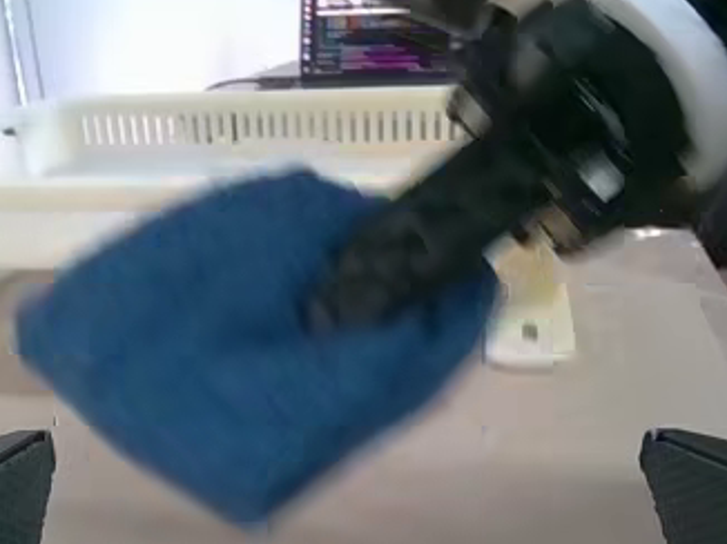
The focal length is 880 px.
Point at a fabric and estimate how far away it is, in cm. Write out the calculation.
Pixel: (175, 344)
Edge pixels: (179, 207), (355, 449)
Size in the image = √((355 − 179)² + (449 − 207)²) = 299 px
True size ≈ 7.1 cm
Depth = focal length × true size / size in the image = 880 × 7.1 / 299 = 20.9 cm
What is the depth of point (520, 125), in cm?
21.3
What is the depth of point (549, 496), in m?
0.31
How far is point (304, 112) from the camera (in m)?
0.59
